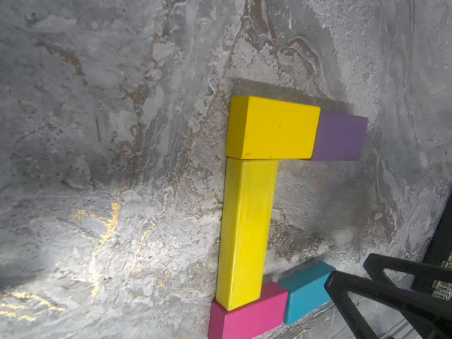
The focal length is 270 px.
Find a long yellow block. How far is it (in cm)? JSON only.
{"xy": [251, 176], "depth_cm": 15.1}
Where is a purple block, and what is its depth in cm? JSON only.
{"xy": [340, 137], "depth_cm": 18.6}
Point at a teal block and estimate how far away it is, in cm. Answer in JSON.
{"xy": [307, 296], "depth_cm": 22.0}
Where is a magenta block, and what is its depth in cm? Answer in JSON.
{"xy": [234, 327], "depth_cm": 17.9}
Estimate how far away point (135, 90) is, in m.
0.119
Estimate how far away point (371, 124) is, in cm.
23.2
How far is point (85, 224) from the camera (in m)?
0.123
